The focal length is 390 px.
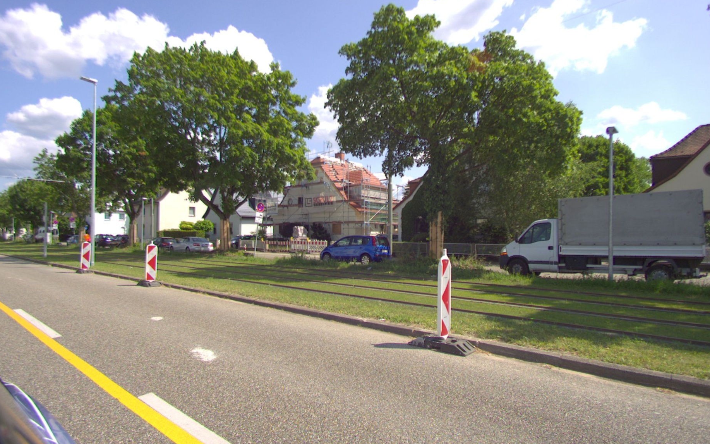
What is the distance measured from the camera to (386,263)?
15975 mm

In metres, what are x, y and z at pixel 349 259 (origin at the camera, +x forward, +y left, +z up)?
(19.46, 0.29, -1.83)

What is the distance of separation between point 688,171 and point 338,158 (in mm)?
31216

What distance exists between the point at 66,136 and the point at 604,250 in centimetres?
4139

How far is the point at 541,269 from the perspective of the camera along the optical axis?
13770mm

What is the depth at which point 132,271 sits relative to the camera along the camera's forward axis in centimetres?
1623

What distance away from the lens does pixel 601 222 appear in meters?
12.7

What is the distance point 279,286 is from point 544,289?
7528 mm

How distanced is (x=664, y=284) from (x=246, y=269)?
585 inches

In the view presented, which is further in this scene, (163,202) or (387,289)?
(163,202)

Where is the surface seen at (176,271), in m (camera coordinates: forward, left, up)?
(16.68, 7.79, -2.09)

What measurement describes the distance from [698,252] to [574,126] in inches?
201

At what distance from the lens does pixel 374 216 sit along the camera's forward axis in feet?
121

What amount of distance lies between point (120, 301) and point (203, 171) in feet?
71.2

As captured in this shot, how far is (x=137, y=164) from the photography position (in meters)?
36.2

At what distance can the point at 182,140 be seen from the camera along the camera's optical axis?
24855 mm

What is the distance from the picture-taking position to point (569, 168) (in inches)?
551

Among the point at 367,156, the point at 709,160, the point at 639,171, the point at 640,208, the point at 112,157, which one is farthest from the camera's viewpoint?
the point at 639,171

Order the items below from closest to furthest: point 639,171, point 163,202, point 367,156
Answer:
1. point 367,156
2. point 639,171
3. point 163,202

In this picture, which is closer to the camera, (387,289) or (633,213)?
(387,289)

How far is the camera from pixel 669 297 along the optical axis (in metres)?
9.53

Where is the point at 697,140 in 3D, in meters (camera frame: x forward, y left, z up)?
(24.09, -20.86, 4.84)
